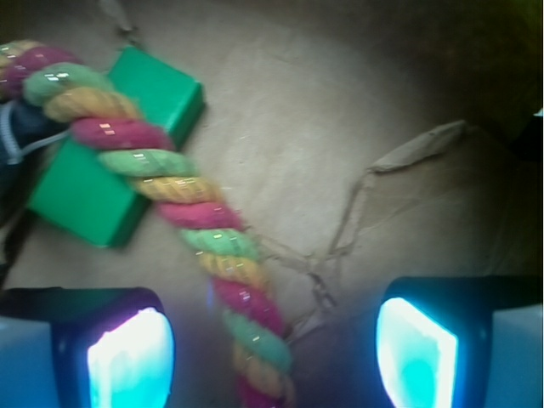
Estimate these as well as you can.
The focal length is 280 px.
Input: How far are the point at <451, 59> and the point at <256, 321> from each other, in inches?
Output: ~4.3 inches
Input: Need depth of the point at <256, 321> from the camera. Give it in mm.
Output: ~82 millimetres
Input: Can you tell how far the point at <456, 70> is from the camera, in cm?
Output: ~9.2 centimetres
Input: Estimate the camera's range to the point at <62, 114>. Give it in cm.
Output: ~7.3 centimetres
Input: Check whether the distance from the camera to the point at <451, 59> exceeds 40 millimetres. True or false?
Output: true
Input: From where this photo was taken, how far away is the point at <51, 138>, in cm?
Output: ~8.7 centimetres
